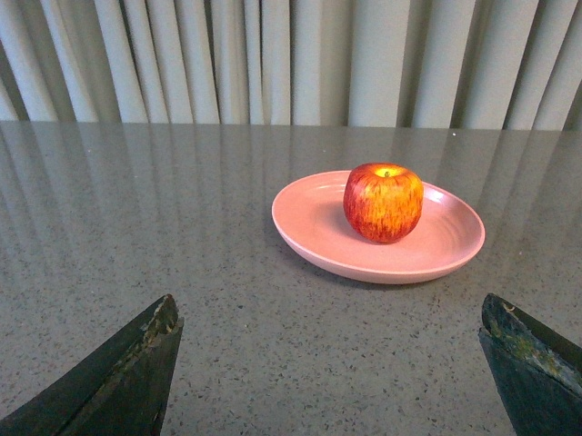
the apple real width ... 6.9 cm
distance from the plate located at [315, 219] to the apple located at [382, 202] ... 8.8 cm
